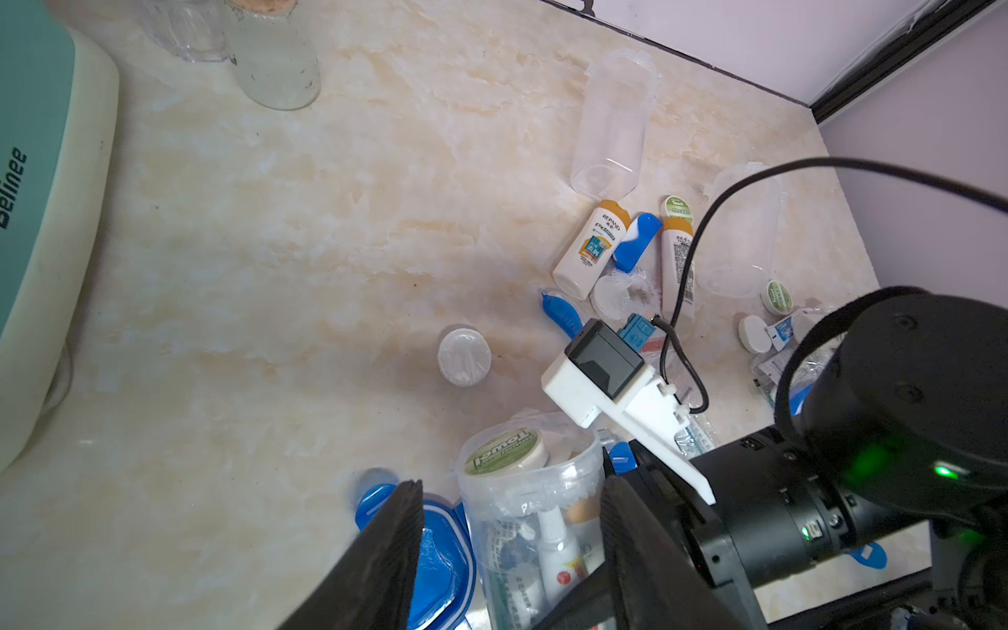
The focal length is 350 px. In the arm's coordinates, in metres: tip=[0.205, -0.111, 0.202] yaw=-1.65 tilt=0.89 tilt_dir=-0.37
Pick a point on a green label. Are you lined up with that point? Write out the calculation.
Green label: pixel (504, 450)
Where the gripper would land if it went straight down: (420, 468)
Error right in the picture ≈ 0.026 m
Error up in the picture ≈ 0.011 m
Picture right, in the arm's axes = (cos(yaw), sin(yaw)) = (cos(-1.65), sin(-1.65)) = (-0.079, -0.997)
Picture up, in the arm's axes = (-sin(yaw), cos(yaw)) = (0.997, -0.079)
Move = error right × picture right + error up × picture up = 0.026 × (-0.079, -0.997) + 0.011 × (0.997, -0.079) = (0.009, -0.027) m
New position = tip + move = (0.205, -0.111) + (0.009, -0.027) = (0.214, -0.138) m
Length of the move = √(0.009² + (-0.027)²) = 0.028 m
Lined up (within 0.02 m)? 0.028 ≥ 0.02, so no
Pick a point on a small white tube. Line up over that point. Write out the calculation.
Small white tube: pixel (556, 551)
Where the gripper would land if it went straight down: (420, 468)
Error right in the picture ≈ 0.046 m
Error up in the picture ≈ -0.027 m
Picture right, in the arm's axes = (cos(yaw), sin(yaw)) = (cos(-1.65), sin(-1.65)) = (-0.079, -0.997)
Picture up, in the arm's axes = (-sin(yaw), cos(yaw)) = (0.997, -0.079)
Move = error right × picture right + error up × picture up = 0.046 × (-0.079, -0.997) + (-0.027) × (0.997, -0.079) = (-0.031, -0.044) m
New position = tip + move = (0.205, -0.111) + (-0.031, -0.044) = (0.174, -0.155) m
Length of the move = √((-0.031)² + (-0.044)²) = 0.054 m
Lined up already (within 0.02 m)? 0.054 ≥ 0.02, so no
